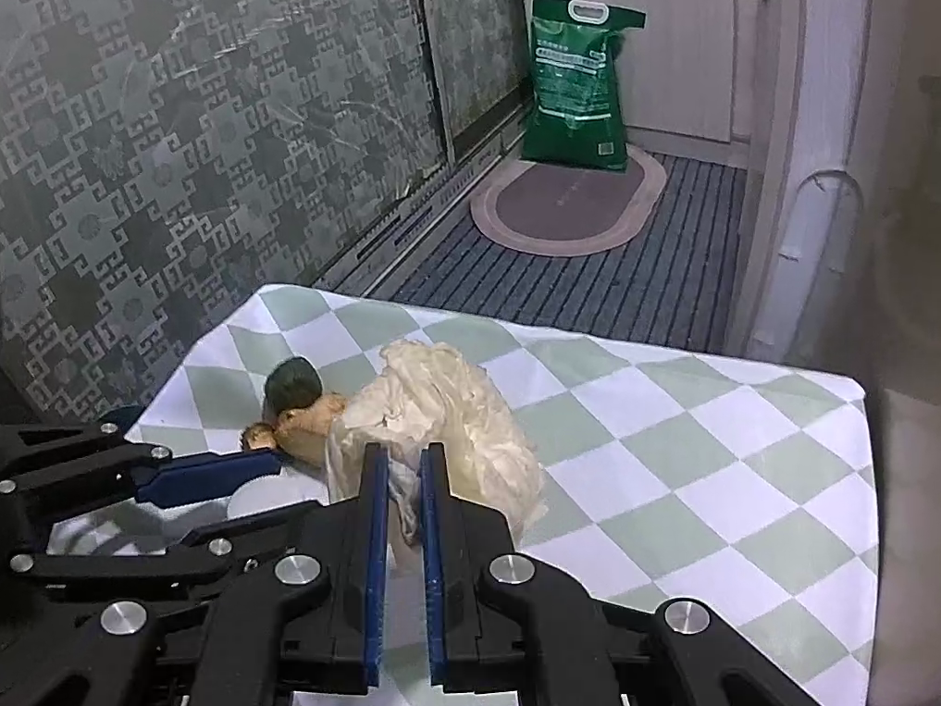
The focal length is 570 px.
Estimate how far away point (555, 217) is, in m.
1.161
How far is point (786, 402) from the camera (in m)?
0.190
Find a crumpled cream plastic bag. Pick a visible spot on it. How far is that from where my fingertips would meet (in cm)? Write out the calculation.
Where the fingertips would meet: pixel (408, 468), depth ≈ 12.9 cm
Crumpled cream plastic bag: pixel (450, 419), depth ≈ 13.3 cm
Forward = object depth − fingertip depth = 13.3 − 12.9 = 0.4 cm
Right of the fingertips ≈ 1.0 cm
Down from the fingertips ≈ -1.1 cm
Distance = √(forward² + right² + down²) = √(0.4² + 1.0² + (-1.1)²) = 1.5 cm
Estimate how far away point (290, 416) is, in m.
0.241
